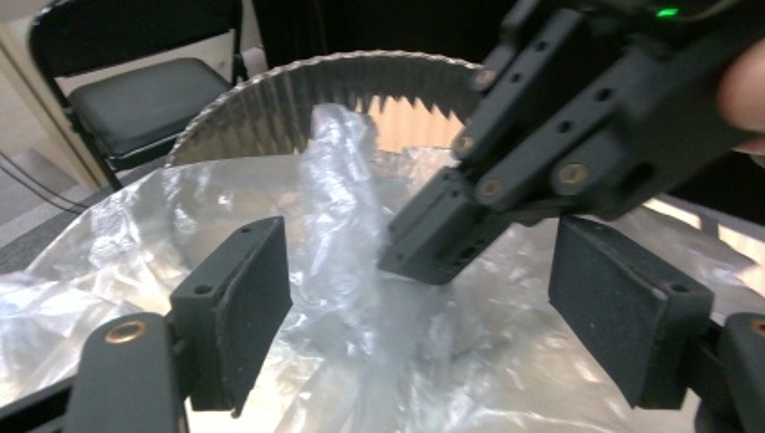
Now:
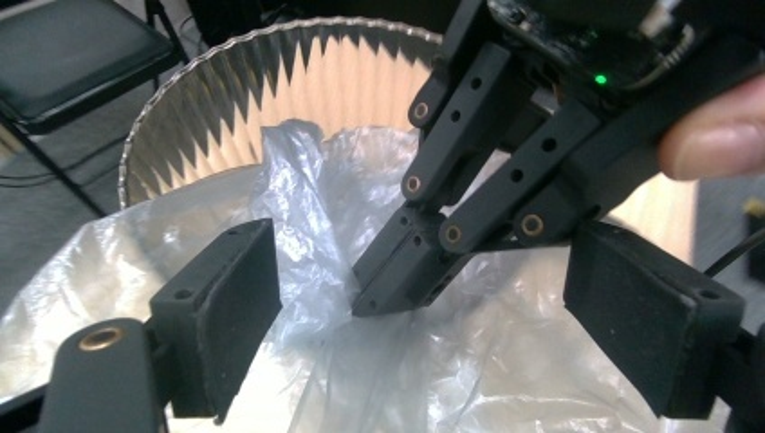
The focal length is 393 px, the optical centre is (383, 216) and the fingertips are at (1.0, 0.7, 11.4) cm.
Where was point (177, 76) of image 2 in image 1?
[241, 87]
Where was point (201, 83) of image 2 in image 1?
[261, 100]
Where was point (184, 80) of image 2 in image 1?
[247, 92]
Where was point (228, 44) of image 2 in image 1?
[292, 65]
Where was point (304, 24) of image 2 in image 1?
[365, 54]
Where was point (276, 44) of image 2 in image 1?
[338, 75]
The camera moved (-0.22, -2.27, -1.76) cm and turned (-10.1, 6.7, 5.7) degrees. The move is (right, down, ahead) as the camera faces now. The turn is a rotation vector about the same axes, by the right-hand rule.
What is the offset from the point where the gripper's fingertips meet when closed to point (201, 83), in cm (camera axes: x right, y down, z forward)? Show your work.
In image 1: (261, 100)
Lens distortion: small
Without the rotation = (261, 100) rotated by (10.1, -6.7, -5.7) degrees = (181, 29)
Parallax in y = 29 − 83 = -54 px
Pixels from centre = 29 − 216 = -187 px
Depth = (focal length × move down − pixels from centre × move ahead) ÷ parallax = (393 × (-2.27) − (-187) × (-1.76)) ÷ (-54) = (-892.11 − 329.12) ÷ (-54) = -1221.23 ÷ (-54) = 22.6 cm
Right of the camera = (x − centre x) × depth ÷ focal length = (201 − 383) × 22.6 ÷ 393 = -10.5 cm
Down from the camera = (y − centre y) × depth ÷ focal length = (83 − 216) × 22.6 ÷ 393 = -7.6 cm
Offset = (right, down, depth) − fingertips = (-10.5, -7.6, 22.6) − (1.0, 0.7, 11.4) = (-11.5, -8.3, 11.2) cm
Between the fingers? no
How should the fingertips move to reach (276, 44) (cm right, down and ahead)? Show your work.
In image 1: (338, 75)
Lens distortion: small
Without the rotation = (338, 75) rotated by (10.1, -6.7, -5.7) degrees = (265, -6)
Parallax in y = -6 − 44 = -50 px
Pixels from centre = -6 − 216 = -222 px
Depth = (focal length × move down − pixels from centre × move ahead) ÷ parallax = (393 × (-2.27) − (-222) × (-1.76)) ÷ (-50) = (-892.11 − 390.72) ÷ (-50) = -1282.83 ÷ (-50) = 25.7 cm
Right of the camera = (x − centre x) × depth ÷ focal length = (276 − 383) × 25.7 ÷ 393 = -7.0 cm
Down from the camera = (y − centre y) × depth ÷ focal length = (44 − 216) × 25.7 ÷ 393 = -11.2 cm
Offset = (right, down, depth) − fingertips = (-7.0, -11.2, 25.7) − (1.0, 0.7, 11.4) = (-8.0, -11.9, 14.3) cm
Between the fingers? no
